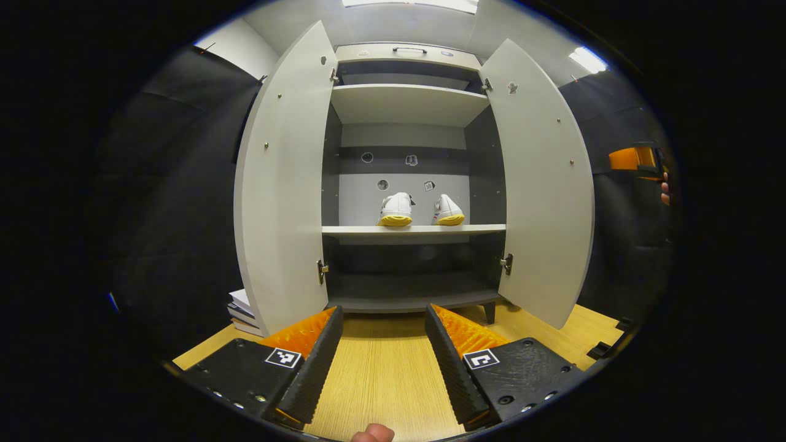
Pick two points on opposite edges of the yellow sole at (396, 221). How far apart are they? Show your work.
Physical span ≈ 7.4 cm
Edge pixels: (379, 221), (411, 221)
Apparent span = 411 − 379 = 32 px
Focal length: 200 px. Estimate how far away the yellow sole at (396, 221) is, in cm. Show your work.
Depth = focal length × physical span / apparent span = 200 × 7.4 / 32 = 46.2 cm
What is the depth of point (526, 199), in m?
0.371
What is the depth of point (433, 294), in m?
0.572
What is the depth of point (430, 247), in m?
0.755
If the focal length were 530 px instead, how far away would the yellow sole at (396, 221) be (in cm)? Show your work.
Depth = focal length × physical span / apparent span = 530 × 7.4 / 32 = 122.6 cm
